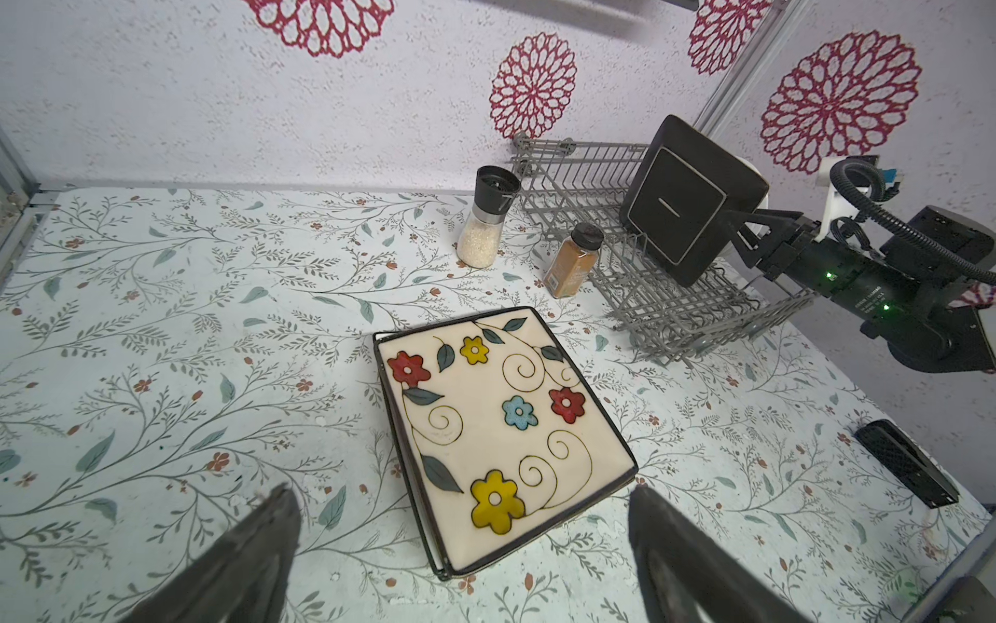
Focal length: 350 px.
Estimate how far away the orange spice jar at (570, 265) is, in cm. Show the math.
Real size ≈ 11.4 cm
Edge pixels: (552, 295), (596, 226)
Size in pixels = √((596 − 552)² + (295 − 226)²) = 82 px
Depth = focal length × real size / size in pixels = 350 × 11.4 / 82 = 48.7 cm
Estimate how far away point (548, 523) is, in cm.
29.2
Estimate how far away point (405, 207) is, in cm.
59.7
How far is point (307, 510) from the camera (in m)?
0.297
